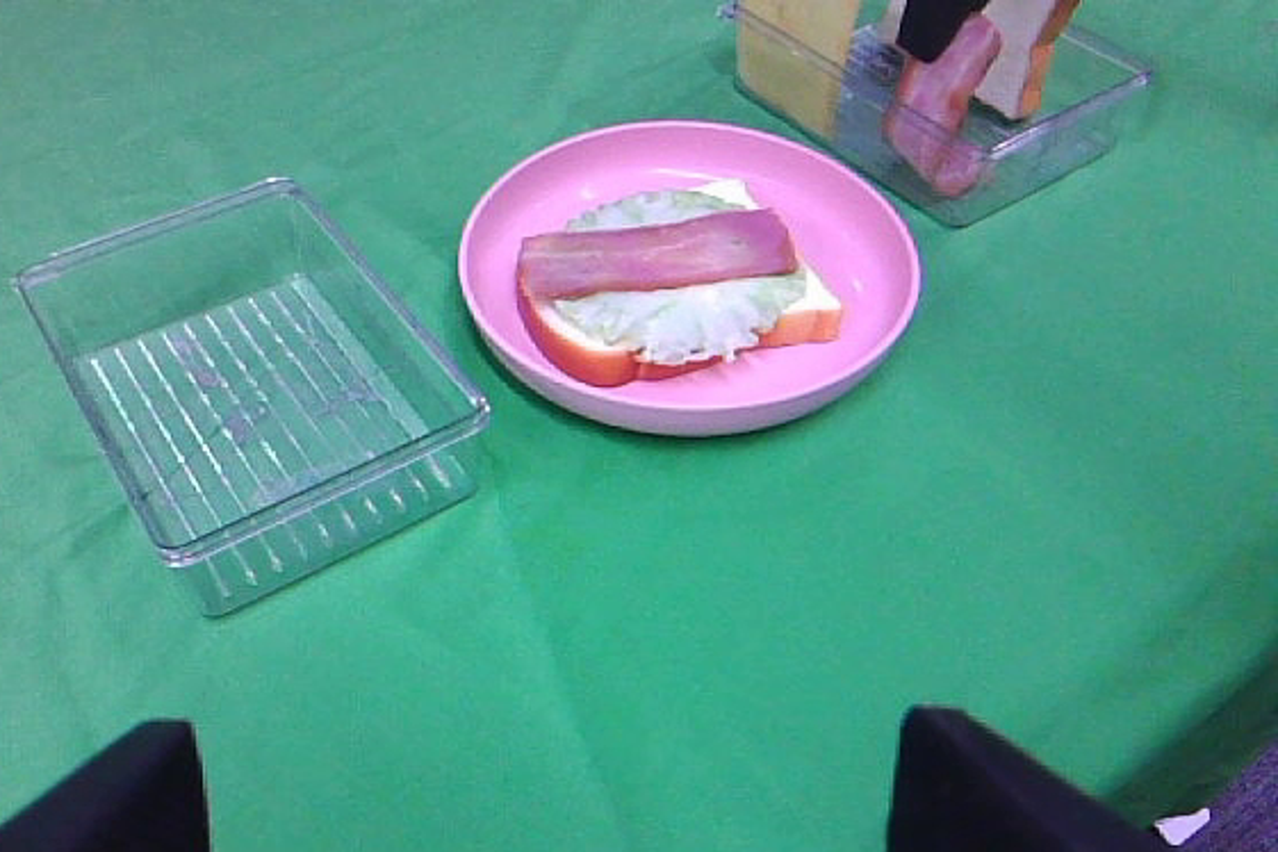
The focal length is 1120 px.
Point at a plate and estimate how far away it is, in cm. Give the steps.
Location: (850, 233)
Opposite edges: (461, 277), (919, 277)
Apparent span = 919 - 461 = 458 px
Physical span: about 20.7 cm
Depth = focal length * physical span / apparent span = 1120 * 20.7 / 458 = 50.6 cm
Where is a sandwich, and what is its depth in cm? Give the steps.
Location: (664, 283)
Opposite edges: (523, 316), (796, 252)
Apparent span = sqrt((796 - 523)^2 + (316 - 252)^2) = 280 px
Physical span: about 12.9 cm
Depth = focal length * physical span / apparent span = 1120 * 12.9 / 280 = 51.6 cm
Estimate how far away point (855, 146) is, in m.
0.61
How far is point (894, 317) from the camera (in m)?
0.50
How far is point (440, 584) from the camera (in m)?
0.44
